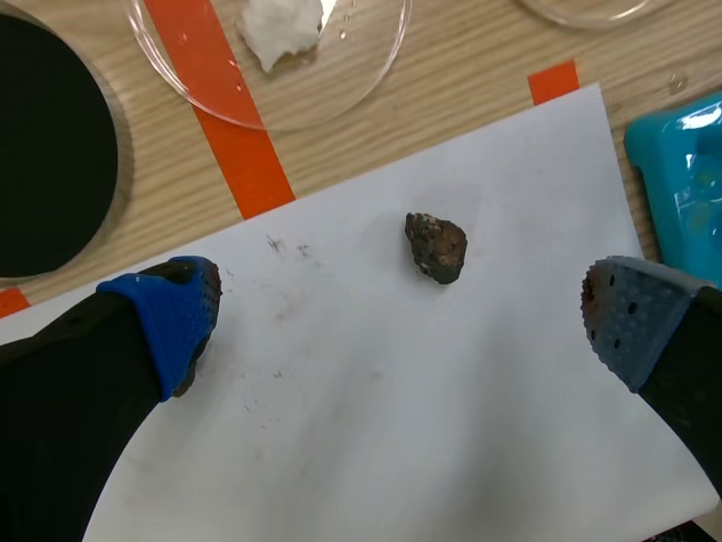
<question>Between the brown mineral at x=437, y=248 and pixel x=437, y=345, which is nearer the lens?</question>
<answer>the brown mineral at x=437, y=248</answer>
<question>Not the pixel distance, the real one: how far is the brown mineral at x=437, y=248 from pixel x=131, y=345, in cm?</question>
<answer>about 9.7 centimeters</answer>
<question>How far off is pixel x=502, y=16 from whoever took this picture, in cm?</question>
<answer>about 15.9 centimeters</answer>
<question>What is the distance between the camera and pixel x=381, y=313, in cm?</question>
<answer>about 16.9 centimeters</answer>
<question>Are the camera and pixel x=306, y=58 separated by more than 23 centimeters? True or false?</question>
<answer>false</answer>
